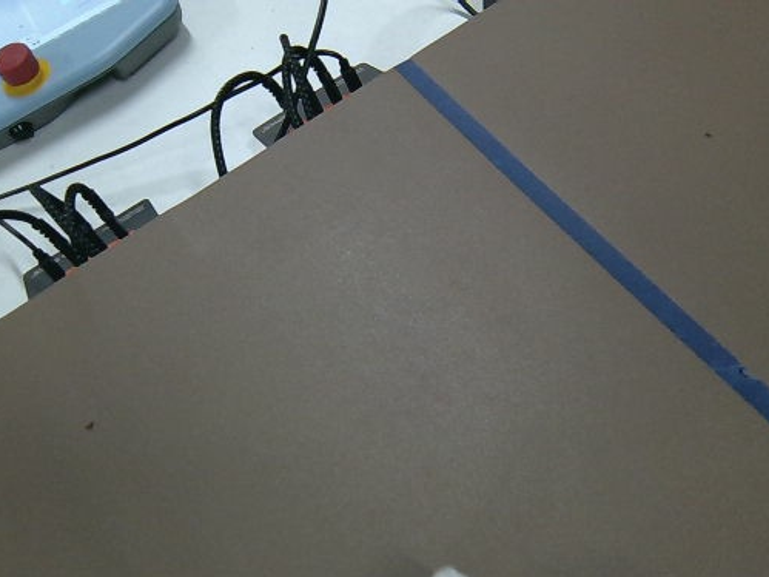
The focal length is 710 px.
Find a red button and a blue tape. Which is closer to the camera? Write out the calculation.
Red button: at (16, 62), depth ≈ 50.3 cm
Blue tape: at (755, 392), depth ≈ 26.4 cm
Depths: 26.4 < 50.3
Closer: blue tape
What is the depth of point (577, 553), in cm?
24.8
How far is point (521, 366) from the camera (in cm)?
28.2
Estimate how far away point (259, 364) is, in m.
0.300
